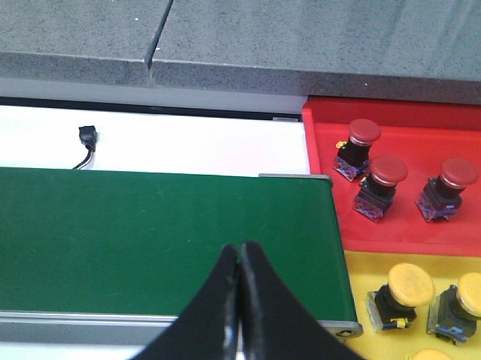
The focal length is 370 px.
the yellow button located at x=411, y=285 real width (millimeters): 36
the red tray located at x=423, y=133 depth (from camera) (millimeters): 546
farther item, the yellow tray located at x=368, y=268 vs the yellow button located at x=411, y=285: yellow tray
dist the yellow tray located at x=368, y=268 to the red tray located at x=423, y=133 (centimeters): 26.0
